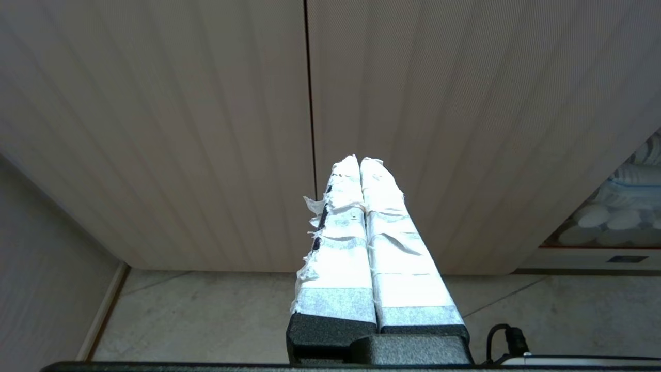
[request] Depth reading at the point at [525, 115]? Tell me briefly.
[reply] 39 cm, roughly.
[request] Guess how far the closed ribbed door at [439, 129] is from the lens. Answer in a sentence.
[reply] It's 41 cm away.
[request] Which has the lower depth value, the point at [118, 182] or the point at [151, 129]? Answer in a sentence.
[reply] I'd say the point at [151, 129].
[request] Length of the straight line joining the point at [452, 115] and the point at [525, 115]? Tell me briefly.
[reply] Best guess: 9 cm.
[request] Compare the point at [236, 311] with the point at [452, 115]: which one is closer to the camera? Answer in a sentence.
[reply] That's the point at [452, 115].
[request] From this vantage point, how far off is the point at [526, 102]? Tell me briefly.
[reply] Estimated at 38 cm.
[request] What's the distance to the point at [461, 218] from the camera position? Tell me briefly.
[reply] 57 cm from the camera.
